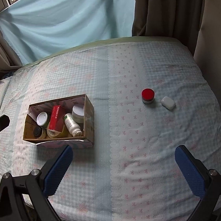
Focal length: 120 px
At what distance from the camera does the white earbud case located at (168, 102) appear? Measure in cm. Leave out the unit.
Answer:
45.0
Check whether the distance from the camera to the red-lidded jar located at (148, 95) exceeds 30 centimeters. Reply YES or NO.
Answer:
YES
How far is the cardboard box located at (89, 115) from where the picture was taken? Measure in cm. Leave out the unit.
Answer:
45.8
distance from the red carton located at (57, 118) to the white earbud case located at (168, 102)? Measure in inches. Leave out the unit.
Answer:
17.7
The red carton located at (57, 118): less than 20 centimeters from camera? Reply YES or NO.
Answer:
NO
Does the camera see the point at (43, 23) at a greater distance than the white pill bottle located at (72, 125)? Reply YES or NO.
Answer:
YES
